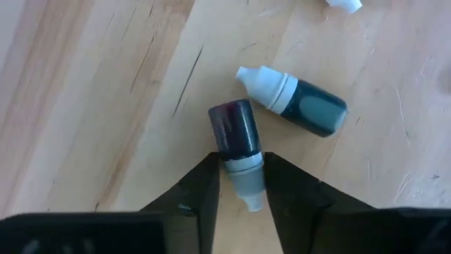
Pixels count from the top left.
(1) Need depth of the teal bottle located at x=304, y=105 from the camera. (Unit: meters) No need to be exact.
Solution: about 0.09 m
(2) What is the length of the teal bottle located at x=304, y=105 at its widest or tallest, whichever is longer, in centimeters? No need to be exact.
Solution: about 5 cm
